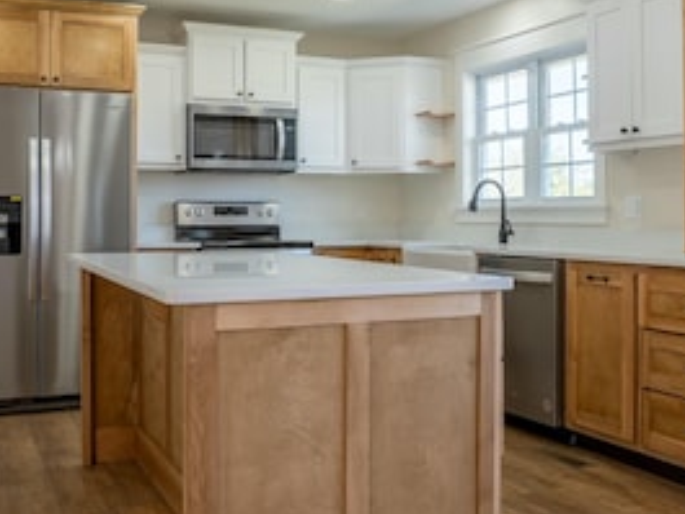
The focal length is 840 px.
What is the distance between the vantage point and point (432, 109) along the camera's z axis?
5933 mm

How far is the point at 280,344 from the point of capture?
2.07m

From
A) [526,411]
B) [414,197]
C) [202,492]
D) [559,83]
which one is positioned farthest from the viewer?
[414,197]

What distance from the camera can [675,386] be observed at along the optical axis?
3.46 meters

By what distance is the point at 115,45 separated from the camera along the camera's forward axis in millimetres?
4849

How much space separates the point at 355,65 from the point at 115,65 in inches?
71.0

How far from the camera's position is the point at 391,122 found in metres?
5.90

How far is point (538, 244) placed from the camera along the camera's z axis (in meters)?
5.10

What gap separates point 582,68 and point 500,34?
2.35 feet

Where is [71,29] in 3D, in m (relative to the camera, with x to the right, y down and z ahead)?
(-1.57, -1.32, 4.75)

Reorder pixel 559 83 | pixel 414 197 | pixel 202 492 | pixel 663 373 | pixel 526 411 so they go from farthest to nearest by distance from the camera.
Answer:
pixel 414 197 > pixel 559 83 > pixel 526 411 > pixel 663 373 > pixel 202 492

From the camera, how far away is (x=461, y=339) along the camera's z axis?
2.30 metres

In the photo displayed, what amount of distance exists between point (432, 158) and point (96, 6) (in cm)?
250

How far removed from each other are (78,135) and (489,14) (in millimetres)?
2723

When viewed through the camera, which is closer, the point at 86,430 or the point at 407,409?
the point at 407,409

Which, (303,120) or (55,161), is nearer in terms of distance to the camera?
(55,161)

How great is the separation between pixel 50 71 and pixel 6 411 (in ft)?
6.35

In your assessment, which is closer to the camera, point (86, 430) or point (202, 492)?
point (202, 492)

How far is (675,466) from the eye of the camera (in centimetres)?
352

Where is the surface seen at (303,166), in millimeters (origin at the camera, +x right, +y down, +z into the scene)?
(-275, -635, 5819)

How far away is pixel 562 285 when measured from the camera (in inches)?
159

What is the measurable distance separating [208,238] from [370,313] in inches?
144

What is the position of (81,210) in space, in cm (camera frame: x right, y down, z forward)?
(-150, -27, 478)
